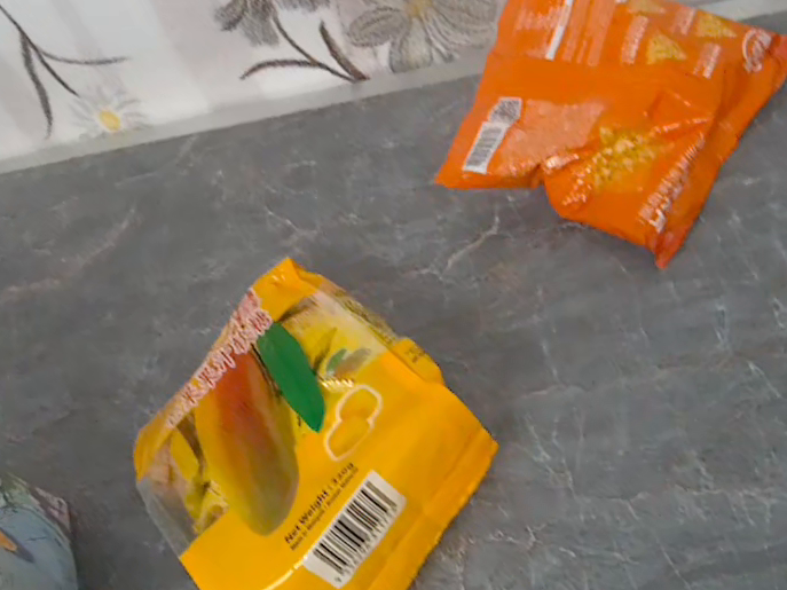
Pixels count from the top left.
Measuring how far the orange packet near <622, 93> is from the yellow mango packet near <316, 456>, with the tape's end hooked on the orange packet near <622, 93>, which way does the tape run across the photo: right or left? left
If the robot pushed the orange packet near <622, 93> sideways toward the yellow mango packet near <316, 456>, would it push to the left or right, as seen by the camera? left
